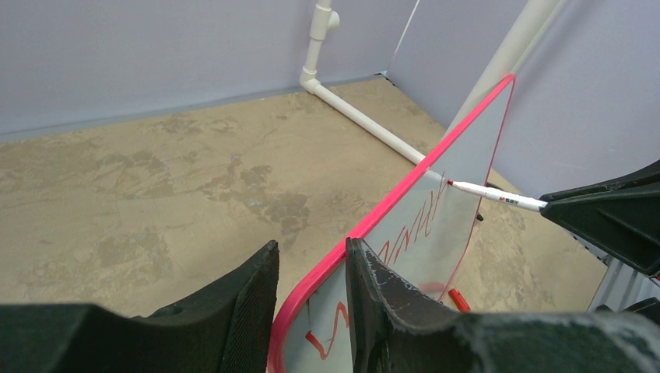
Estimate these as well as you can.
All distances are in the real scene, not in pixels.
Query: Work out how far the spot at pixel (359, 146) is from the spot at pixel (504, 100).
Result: ~0.357 metres
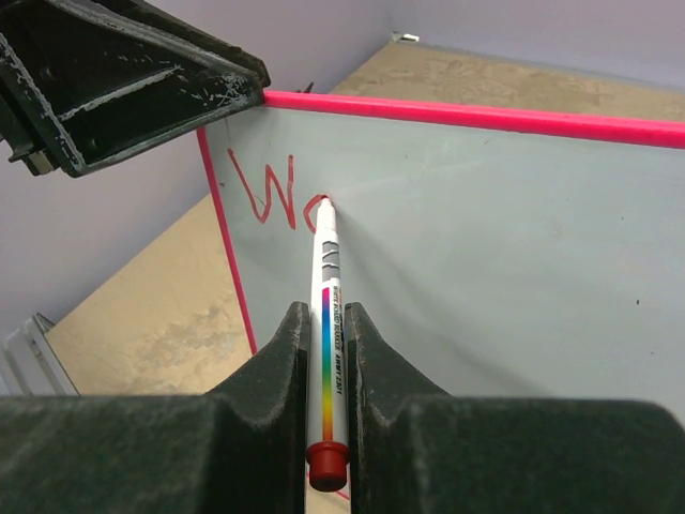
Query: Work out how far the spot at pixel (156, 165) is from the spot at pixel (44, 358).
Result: ~0.286 metres
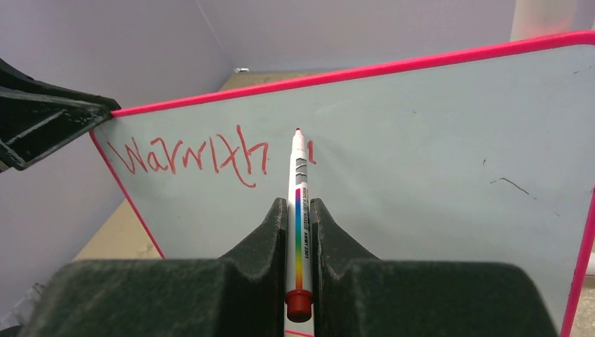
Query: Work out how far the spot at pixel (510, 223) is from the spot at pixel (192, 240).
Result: ~0.304 metres
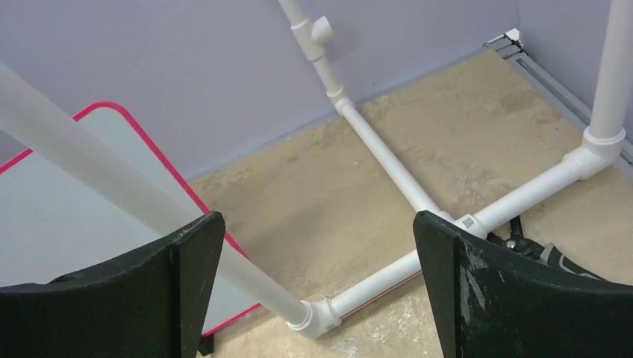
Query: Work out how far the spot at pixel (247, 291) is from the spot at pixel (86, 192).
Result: ~0.215 metres
